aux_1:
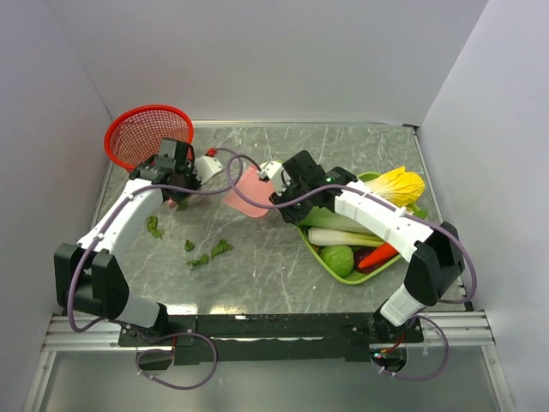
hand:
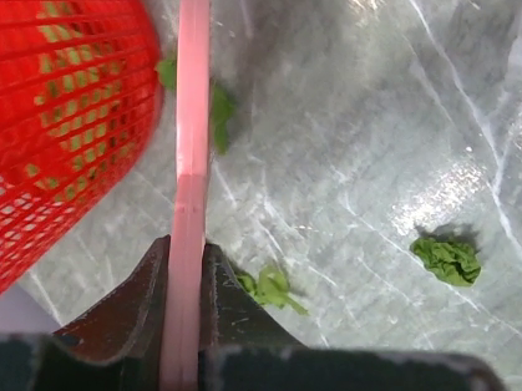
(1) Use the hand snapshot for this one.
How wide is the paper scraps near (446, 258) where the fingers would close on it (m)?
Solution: 0.024 metres
